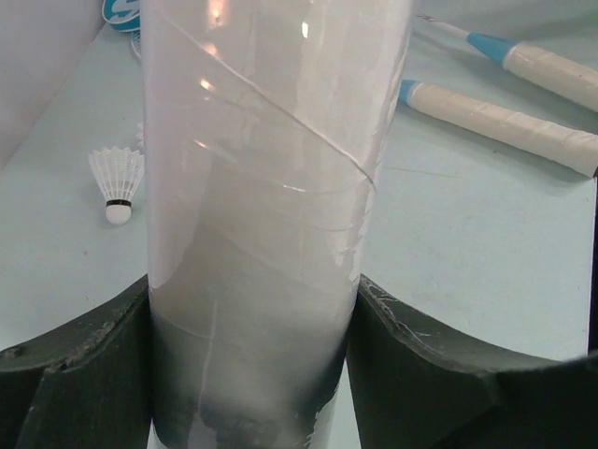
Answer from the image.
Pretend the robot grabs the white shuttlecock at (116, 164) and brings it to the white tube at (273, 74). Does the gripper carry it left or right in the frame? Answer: Right.
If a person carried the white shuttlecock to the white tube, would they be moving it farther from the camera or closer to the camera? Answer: Closer.
